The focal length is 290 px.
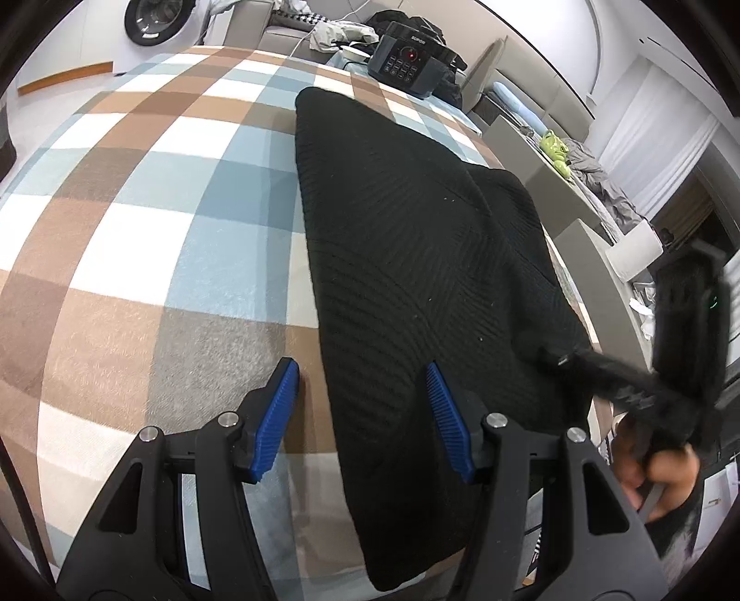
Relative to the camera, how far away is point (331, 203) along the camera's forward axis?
0.530 ft

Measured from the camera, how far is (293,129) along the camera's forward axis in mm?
260

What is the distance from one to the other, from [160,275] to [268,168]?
0.13 meters

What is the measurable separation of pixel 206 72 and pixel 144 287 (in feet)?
1.19

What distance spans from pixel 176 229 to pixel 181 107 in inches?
7.48

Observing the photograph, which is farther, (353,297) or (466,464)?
(353,297)

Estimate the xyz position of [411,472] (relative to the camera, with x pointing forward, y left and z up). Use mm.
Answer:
(108, -21, -80)

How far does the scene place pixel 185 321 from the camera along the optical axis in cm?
12.8

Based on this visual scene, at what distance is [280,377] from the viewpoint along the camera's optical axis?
0.338ft

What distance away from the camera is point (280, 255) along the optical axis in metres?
0.17

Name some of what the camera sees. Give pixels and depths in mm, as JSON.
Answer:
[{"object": "black cooker", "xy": [407, 65], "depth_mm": 770}, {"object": "checked tabletop", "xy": [162, 208], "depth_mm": 152}, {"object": "black knitted garment", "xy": [416, 278], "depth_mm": 161}]

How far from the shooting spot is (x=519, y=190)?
0.986 ft

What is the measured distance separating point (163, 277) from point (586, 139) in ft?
15.22

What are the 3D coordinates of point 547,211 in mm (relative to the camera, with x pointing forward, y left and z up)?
(806, -626, 275)

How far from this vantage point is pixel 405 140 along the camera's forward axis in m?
0.27

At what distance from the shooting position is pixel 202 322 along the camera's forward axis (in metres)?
0.13

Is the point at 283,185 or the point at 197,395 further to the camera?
the point at 283,185

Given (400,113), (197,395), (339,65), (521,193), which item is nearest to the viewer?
(197,395)
